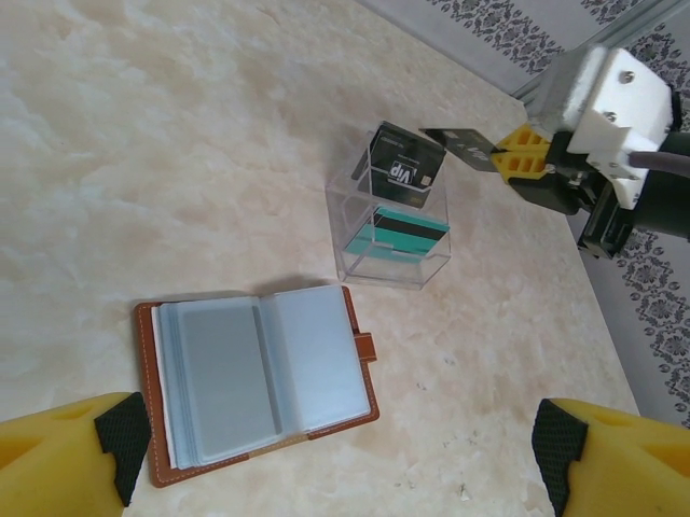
Question: If you want to line up with the card holder located at [164, 474], is it a left or a right move?
Answer: Left

Question: From where the fingers are now, what move reaches the black card located at [480, 148]? Give all three directions. I need it in cm.
Answer: Right 10.5 centimetres, up 0.9 centimetres, forward 25.8 centimetres

Question: How far should I advance the hand so its fingertips are level with the card holder located at [164, 474]? I need it in cm.
Answer: About 8.4 centimetres

